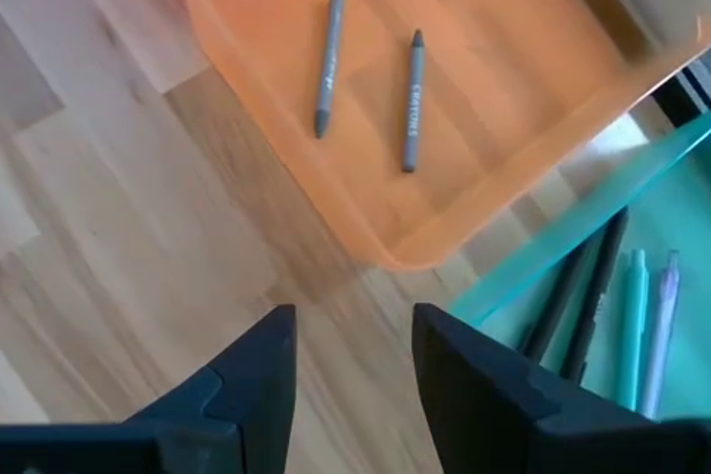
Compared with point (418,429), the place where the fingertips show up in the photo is higher.
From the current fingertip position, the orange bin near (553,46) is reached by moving 15 cm to the right, 7 cm up and 24 cm forward.
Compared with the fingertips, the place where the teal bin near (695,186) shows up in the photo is higher.
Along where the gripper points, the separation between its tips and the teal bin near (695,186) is 22 cm.
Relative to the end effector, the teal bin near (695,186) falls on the right.
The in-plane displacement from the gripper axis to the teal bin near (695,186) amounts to 24 cm to the right and 2 cm down.
